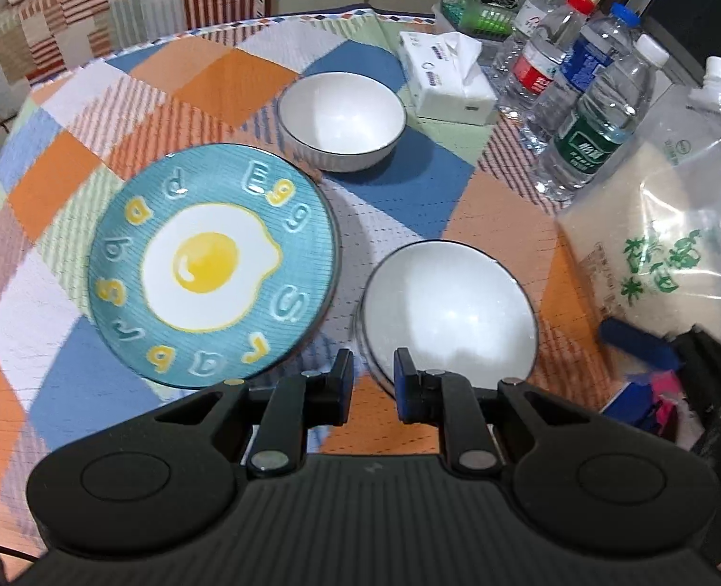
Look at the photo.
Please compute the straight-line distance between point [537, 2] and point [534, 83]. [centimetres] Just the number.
11.7
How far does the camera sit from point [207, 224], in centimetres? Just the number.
26.7
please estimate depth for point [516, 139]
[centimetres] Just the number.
39.3
